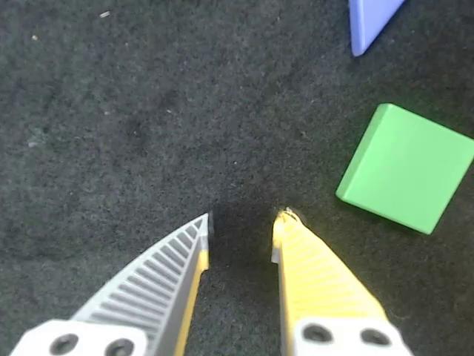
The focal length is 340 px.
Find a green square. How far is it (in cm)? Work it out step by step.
Position in the image: (408, 167)
Edge pixels: (357, 147), (455, 191)
Size in the image = √((455 - 357)² + (191 - 147)²) = 107 px
Real size ≈ 3.9 cm
Distance from the camera = focal length × real size / size in the image = 340 × 3.9 / 107 = 12.4 cm
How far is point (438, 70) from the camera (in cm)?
12.6
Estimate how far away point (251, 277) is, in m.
0.149
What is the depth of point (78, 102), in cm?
13.6
